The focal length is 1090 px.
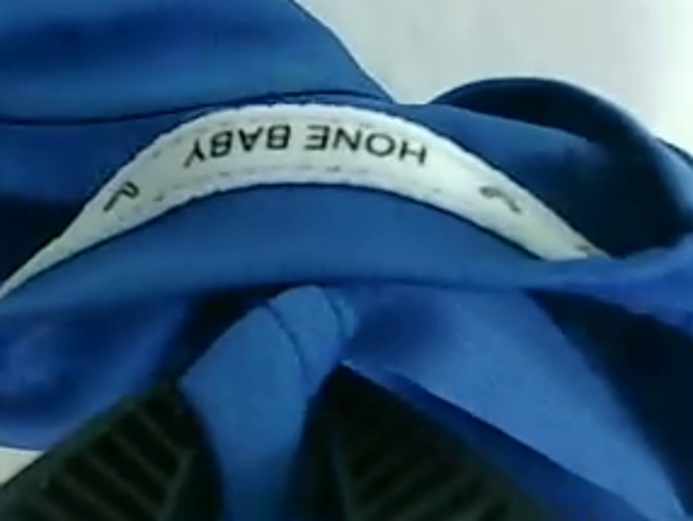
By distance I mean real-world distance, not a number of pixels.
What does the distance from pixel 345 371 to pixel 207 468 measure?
21 mm

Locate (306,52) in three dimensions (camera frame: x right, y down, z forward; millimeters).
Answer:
(-7, -34, 179)

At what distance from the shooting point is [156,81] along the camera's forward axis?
0.572ft

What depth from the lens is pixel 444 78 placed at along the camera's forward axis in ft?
0.633

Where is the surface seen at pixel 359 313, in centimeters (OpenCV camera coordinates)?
(0.2, 0.6, 12.8)

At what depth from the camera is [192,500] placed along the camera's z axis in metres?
0.112

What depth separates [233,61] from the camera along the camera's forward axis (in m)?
0.175

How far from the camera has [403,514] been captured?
0.340ft

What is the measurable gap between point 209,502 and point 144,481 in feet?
0.042

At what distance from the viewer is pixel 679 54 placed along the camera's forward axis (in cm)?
19.6

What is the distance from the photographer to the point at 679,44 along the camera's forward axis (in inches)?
7.70

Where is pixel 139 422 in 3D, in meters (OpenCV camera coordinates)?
(-0.022, 0.017, 0.116)

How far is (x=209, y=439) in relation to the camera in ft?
0.389

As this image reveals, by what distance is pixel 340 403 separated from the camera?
12.3 cm
